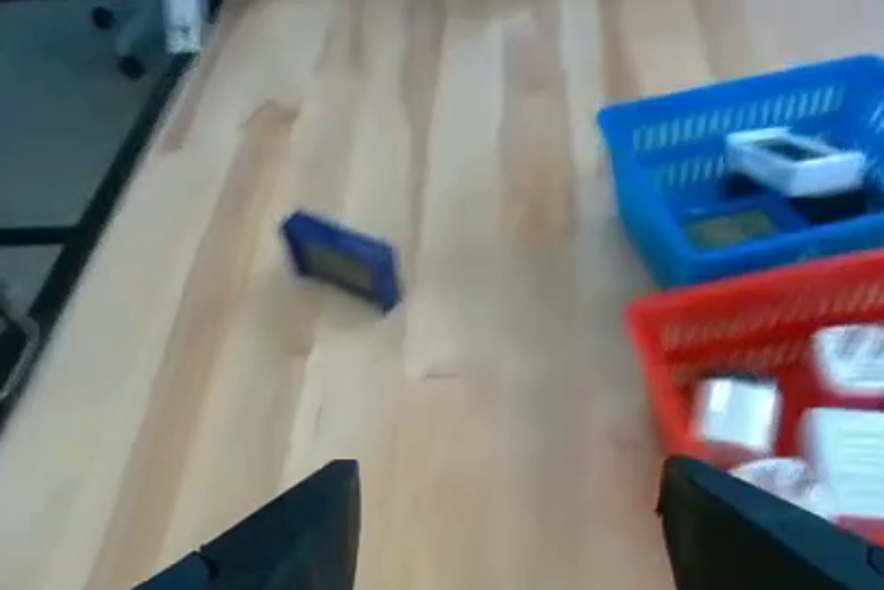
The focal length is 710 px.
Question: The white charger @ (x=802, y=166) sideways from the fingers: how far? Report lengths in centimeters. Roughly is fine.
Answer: 14 centimeters right

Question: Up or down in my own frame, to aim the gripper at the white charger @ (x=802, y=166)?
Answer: up

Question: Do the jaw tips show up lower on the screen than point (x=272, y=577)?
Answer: no

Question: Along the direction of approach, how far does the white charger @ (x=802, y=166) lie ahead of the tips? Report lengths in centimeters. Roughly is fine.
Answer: about 24 centimeters

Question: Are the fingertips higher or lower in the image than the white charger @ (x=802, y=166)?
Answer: lower

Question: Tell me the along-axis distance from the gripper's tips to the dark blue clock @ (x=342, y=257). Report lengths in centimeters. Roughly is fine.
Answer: about 25 centimeters

